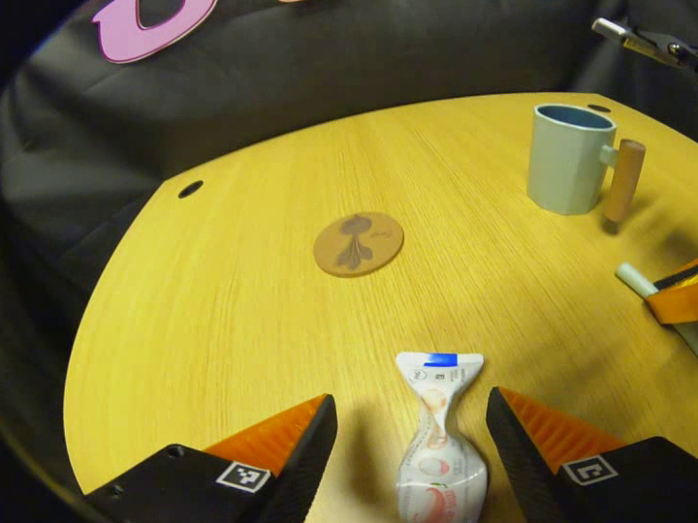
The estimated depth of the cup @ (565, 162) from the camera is 20.2cm.
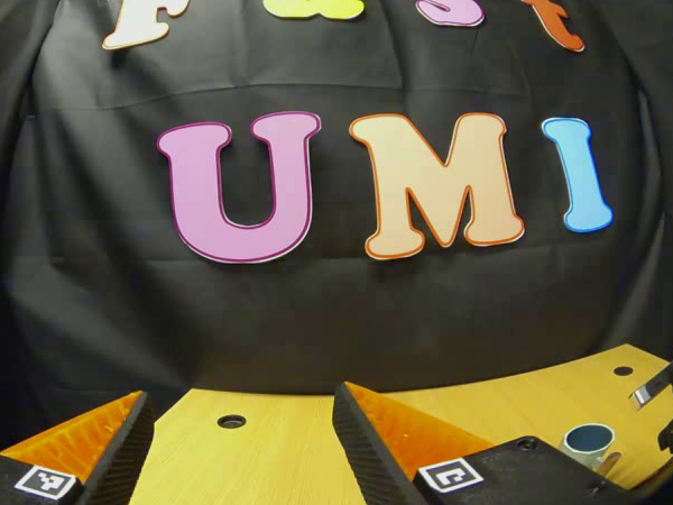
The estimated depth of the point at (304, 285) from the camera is 66.7cm.
